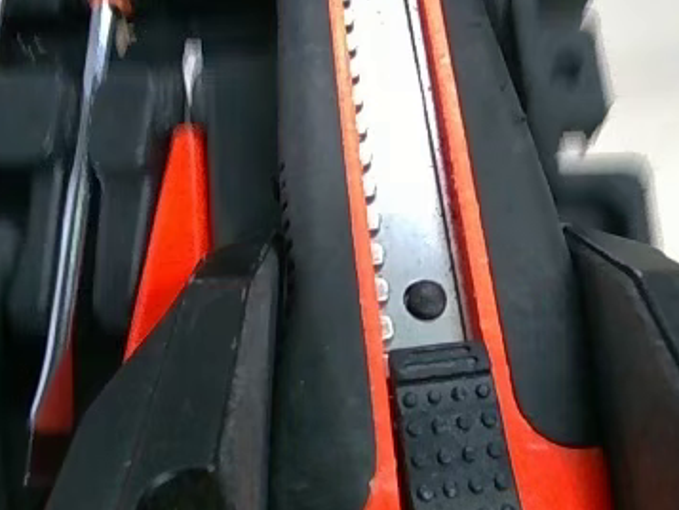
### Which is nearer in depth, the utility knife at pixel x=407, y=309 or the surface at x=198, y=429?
surface at x=198, y=429

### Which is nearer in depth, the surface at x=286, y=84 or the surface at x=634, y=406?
surface at x=634, y=406

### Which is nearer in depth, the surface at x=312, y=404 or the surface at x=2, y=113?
surface at x=312, y=404

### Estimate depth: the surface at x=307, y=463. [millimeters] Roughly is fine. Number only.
84

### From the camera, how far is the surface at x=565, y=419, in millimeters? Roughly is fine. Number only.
85

